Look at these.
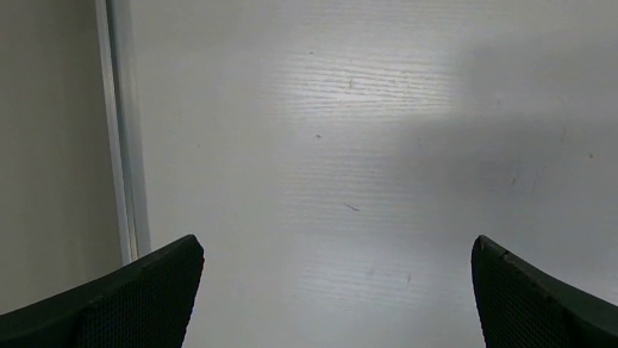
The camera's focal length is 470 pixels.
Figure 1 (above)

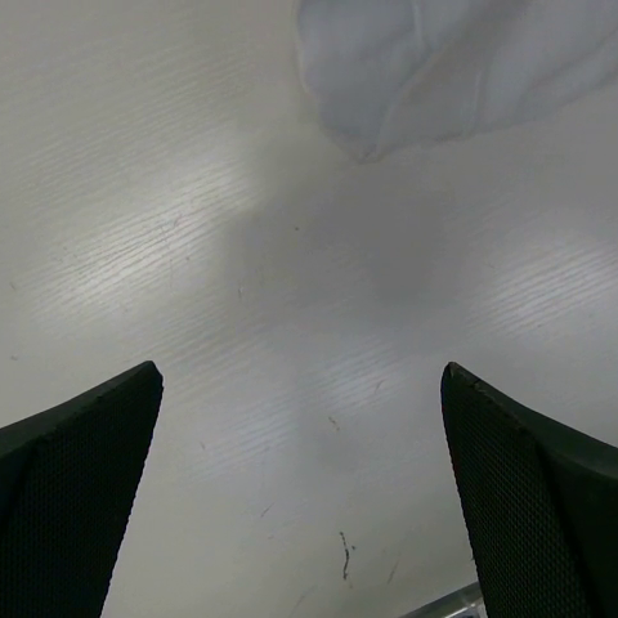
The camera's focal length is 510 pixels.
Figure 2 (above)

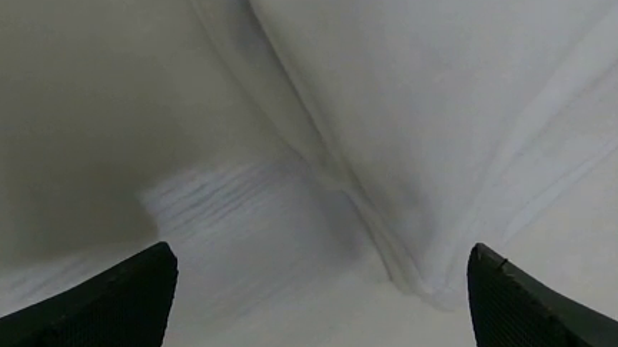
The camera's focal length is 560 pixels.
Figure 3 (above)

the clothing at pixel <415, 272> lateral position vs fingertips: Right by 3.4 cm
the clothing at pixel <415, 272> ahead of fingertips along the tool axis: 2.9 cm
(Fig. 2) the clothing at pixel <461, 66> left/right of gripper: Right
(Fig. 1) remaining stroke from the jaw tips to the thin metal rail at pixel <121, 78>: 22.2 cm
